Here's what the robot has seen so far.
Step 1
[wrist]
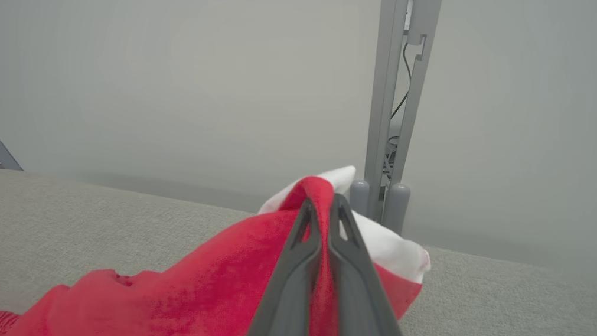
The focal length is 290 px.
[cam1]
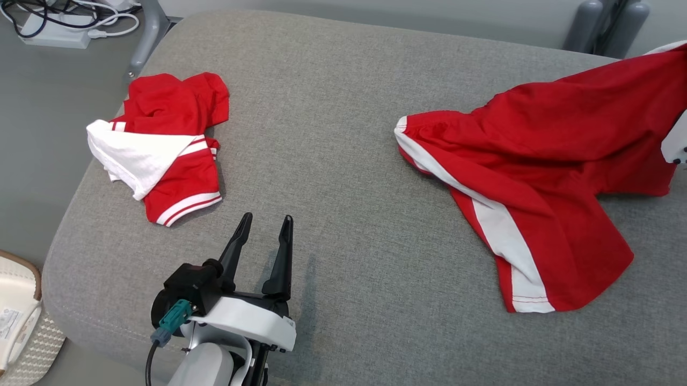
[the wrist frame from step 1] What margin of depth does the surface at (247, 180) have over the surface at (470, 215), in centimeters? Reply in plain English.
Just about 11.3 centimeters.
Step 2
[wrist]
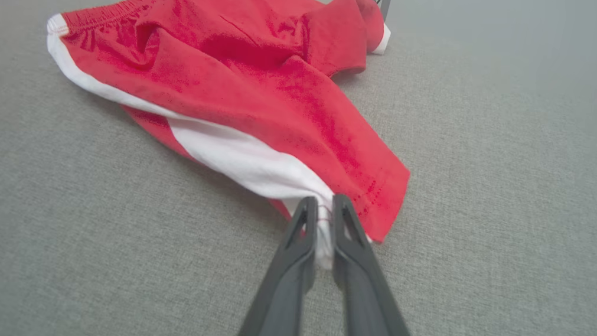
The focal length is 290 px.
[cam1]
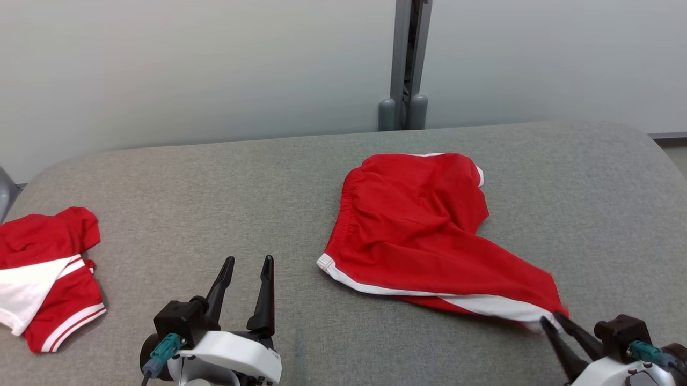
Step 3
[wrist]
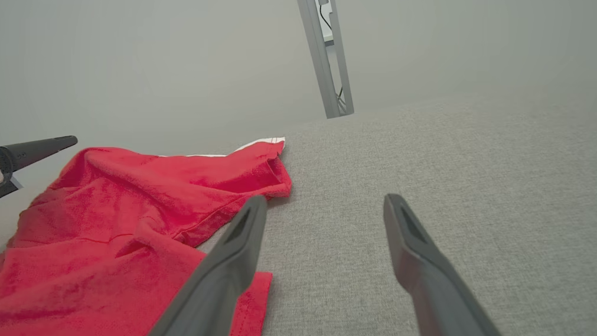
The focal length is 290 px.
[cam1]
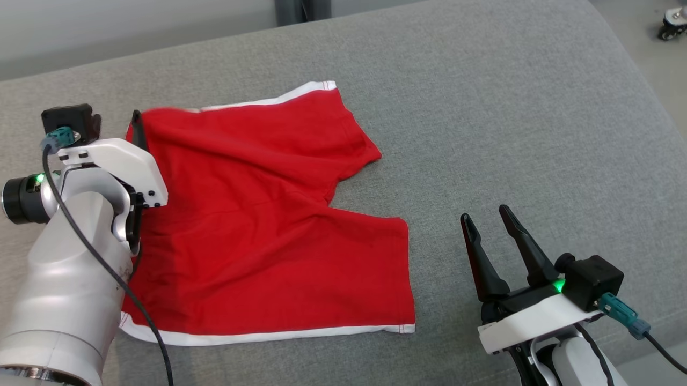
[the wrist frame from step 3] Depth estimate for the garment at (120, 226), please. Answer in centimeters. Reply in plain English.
About 27.4 centimeters.
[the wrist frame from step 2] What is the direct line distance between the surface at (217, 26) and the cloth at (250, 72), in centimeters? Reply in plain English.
Roughly 4.0 centimeters in a straight line.
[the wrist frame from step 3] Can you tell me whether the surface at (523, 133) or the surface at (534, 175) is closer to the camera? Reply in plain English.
The surface at (534, 175) is closest.
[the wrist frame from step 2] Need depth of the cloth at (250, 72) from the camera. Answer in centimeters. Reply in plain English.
Depth: 23.7 centimeters.
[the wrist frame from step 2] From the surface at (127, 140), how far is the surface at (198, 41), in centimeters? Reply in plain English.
9.0 centimeters or so.
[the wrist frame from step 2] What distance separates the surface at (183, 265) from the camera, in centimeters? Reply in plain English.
15.9 centimeters.
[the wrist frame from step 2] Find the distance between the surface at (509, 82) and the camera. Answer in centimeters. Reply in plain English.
It's roughly 29.5 centimeters from the lens.
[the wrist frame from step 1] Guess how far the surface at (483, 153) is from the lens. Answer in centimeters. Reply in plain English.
Around 41.5 centimeters.
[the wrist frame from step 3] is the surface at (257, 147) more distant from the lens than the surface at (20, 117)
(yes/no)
no
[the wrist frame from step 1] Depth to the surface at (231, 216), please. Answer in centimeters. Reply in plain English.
The camera is 31.1 centimeters from the surface at (231, 216).
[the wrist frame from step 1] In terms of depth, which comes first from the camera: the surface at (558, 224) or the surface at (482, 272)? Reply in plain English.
That would be the surface at (482, 272).
